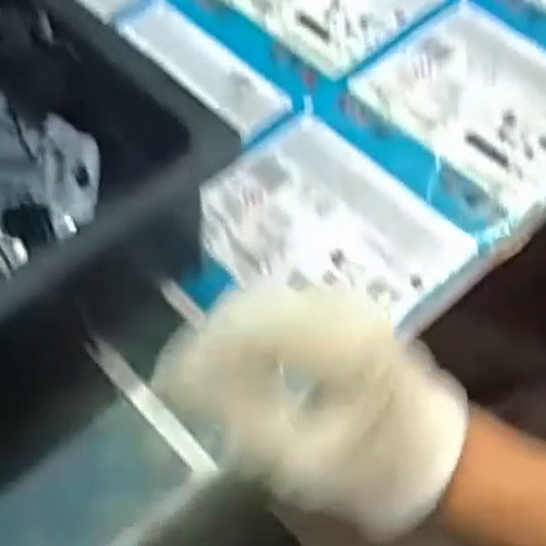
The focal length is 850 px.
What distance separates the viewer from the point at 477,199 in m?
0.48

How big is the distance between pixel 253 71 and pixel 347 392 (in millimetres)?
304

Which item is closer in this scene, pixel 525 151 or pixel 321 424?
pixel 321 424

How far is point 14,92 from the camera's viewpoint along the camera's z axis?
0.43 meters

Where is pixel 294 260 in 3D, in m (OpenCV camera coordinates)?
(0.012, -0.007, 0.461)

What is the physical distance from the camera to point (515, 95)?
0.52 metres

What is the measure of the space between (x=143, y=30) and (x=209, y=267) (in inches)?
7.76

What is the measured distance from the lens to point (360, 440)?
0.30 metres

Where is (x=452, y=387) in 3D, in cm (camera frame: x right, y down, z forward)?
(7.1, 4.6, 33.7)

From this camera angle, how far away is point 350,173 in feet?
1.61

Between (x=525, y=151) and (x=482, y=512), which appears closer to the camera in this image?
(x=482, y=512)

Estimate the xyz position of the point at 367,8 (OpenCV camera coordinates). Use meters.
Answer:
(0.062, -0.175, 0.567)

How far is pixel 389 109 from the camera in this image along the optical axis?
0.52 m

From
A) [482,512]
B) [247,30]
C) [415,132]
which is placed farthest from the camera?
[247,30]

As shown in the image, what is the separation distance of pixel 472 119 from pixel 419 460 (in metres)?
0.26

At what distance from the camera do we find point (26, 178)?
0.39 meters

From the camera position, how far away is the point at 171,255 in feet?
1.45

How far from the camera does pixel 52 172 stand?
1.283 feet

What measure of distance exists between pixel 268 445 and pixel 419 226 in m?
0.21

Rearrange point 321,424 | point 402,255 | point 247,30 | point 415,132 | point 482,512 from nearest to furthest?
point 321,424, point 482,512, point 402,255, point 415,132, point 247,30

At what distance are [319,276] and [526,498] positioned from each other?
17.6 cm

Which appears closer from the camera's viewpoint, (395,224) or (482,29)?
(395,224)

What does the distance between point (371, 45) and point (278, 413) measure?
33.0 centimetres
